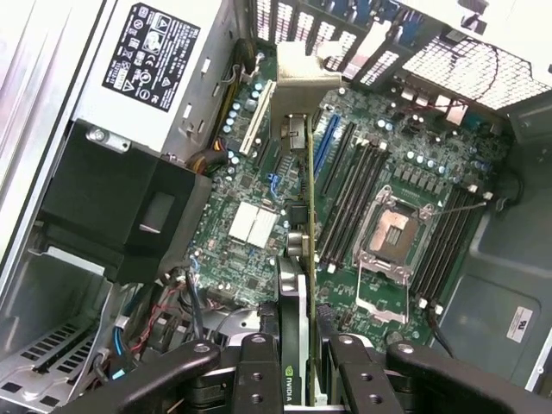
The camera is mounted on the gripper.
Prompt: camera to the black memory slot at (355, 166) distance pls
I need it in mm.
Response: 368

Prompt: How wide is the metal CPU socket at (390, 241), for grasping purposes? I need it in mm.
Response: 75

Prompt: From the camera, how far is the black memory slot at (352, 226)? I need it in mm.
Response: 392

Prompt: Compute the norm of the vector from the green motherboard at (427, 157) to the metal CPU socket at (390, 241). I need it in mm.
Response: 107

